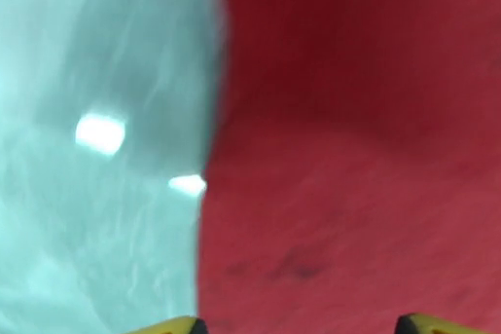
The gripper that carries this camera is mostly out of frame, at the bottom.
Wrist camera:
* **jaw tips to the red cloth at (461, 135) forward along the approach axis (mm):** 60
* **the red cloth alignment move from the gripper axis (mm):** right: 52 and up: 22
